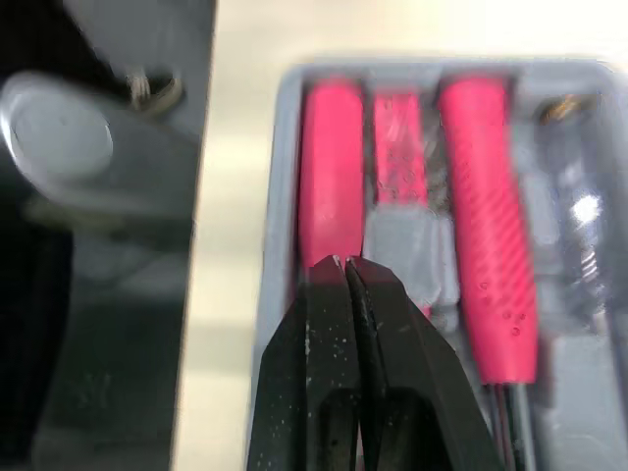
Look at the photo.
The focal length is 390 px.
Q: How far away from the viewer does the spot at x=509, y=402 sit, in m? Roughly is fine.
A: 0.11 m
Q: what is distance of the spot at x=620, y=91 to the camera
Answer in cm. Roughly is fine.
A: 12 cm
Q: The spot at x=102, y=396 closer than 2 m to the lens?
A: yes
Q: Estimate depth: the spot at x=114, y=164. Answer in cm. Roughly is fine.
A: 25 cm
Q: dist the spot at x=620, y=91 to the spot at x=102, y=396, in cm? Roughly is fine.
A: 96 cm
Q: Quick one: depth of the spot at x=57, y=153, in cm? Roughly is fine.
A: 22 cm
